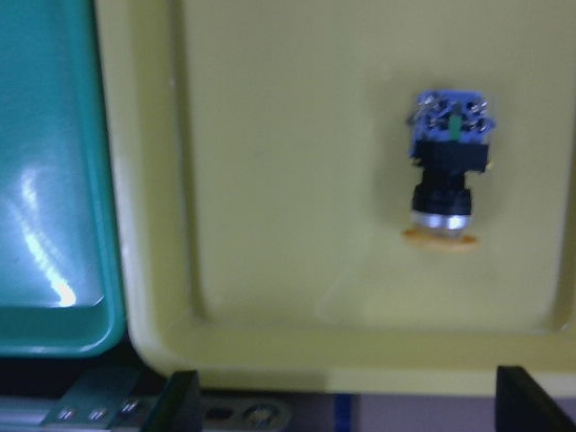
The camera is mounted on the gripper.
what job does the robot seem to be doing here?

it looks like it's picking up or placing a small electrical part in a bin.

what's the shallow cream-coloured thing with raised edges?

a tray

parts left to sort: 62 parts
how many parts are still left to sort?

62 parts

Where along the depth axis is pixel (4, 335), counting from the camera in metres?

0.275

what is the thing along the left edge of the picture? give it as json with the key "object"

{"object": "teal tray"}

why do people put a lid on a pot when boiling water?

the lid keeps the heat in so the water boils faster.

